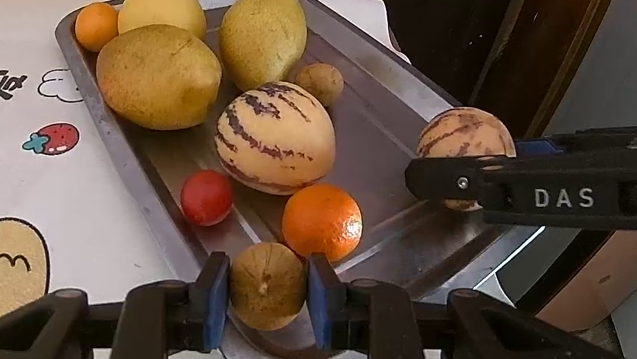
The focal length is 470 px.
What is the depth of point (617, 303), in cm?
73.3
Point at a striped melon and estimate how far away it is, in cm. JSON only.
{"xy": [275, 138], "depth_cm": 19.4}
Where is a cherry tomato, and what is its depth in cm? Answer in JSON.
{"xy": [206, 198], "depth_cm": 19.3}
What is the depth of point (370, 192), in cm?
23.1
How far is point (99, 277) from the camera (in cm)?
17.6
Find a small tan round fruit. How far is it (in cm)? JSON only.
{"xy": [267, 284], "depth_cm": 13.3}
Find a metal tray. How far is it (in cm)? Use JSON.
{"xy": [390, 99], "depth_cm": 29.2}
